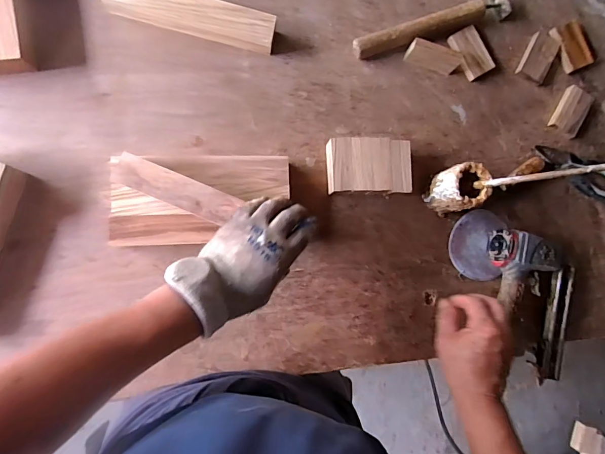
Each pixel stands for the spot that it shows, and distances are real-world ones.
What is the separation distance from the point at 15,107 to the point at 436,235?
0.681m

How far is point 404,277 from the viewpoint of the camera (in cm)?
62.4

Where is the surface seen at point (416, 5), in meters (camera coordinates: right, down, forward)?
(0.190, -0.369, 0.633)

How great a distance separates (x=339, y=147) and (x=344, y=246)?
0.155m

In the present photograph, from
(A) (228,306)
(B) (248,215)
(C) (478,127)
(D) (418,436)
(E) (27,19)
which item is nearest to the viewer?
(A) (228,306)

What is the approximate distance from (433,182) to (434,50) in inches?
8.14

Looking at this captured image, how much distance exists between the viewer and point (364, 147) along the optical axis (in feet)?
1.901

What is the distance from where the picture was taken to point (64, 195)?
569 millimetres

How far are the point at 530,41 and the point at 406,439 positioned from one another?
1.287 meters

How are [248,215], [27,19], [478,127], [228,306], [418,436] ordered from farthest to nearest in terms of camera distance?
[418,436] → [478,127] → [27,19] → [248,215] → [228,306]

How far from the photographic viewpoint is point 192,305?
1.211 feet

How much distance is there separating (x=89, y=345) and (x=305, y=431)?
0.191m

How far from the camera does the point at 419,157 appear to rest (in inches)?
24.92

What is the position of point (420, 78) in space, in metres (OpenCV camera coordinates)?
(0.198, -0.248, 0.637)

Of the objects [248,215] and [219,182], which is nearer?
[248,215]

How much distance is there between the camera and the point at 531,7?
0.663 metres

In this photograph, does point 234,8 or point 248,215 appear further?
point 234,8

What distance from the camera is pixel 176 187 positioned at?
0.507 meters

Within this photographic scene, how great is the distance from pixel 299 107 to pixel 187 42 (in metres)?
0.200

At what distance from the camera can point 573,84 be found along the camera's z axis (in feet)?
2.171

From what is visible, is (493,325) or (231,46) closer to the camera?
(493,325)

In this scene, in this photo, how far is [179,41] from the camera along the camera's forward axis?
1.940ft

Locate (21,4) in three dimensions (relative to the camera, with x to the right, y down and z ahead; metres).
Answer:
(-0.394, -0.312, 0.533)
